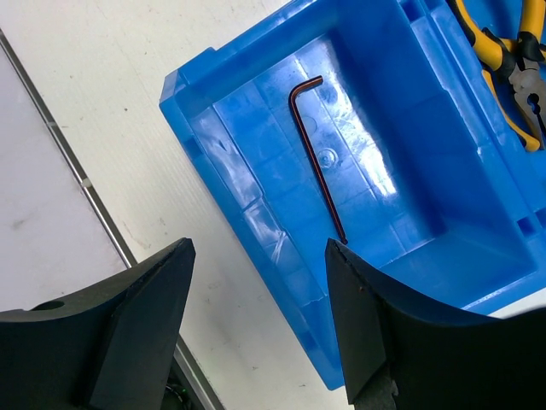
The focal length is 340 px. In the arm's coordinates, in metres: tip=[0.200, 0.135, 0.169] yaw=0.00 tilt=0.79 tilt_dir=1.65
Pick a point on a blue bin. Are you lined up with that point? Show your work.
Blue bin: at (435, 184)
Where the gripper would land if lowered straight down: (280, 211)
Offset right in the picture ≈ 0.125 m
Offset up in the picture ≈ 0.026 m
Picture right, in the arm's axes = (cos(yaw), sin(yaw)) = (cos(0.00), sin(0.00)) = (1.000, 0.000)
Picture up, in the arm's axes = (-sin(yaw), cos(yaw)) = (0.000, 1.000)
Move = offset right × picture right + offset up × picture up = 0.125 × (1.000, 0.000) + 0.026 × (0.000, 1.000) = (0.125, 0.026) m
New position = tip + move = (0.200, 0.135) + (0.125, 0.026) = (0.325, 0.161) m
Length of the move = √(0.125² + 0.026²) = 0.128 m
Lined up (within 0.02 m)? 0.128 ≥ 0.02, so no
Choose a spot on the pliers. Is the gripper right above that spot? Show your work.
Pliers: at (513, 59)
Where the gripper would land if lowered straight down: (280, 211)
Offset right in the picture ≈ 0.177 m
Offset up in the picture ≈ 0.120 m
Picture right, in the arm's axes = (cos(yaw), sin(yaw)) = (cos(0.00), sin(0.00)) = (1.000, 0.000)
Picture up, in the arm's axes = (-sin(yaw), cos(yaw)) = (0.000, 1.000)
Move = offset right × picture right + offset up × picture up = 0.177 × (1.000, 0.000) + 0.120 × (0.000, 1.000) = (0.177, 0.120) m
New position = tip + move = (0.200, 0.135) + (0.177, 0.120) = (0.377, 0.255) m
Length of the move = √(0.177² + 0.120²) = 0.214 m
Lined up (within 0.02 m)? 0.214 ≥ 0.02, so no
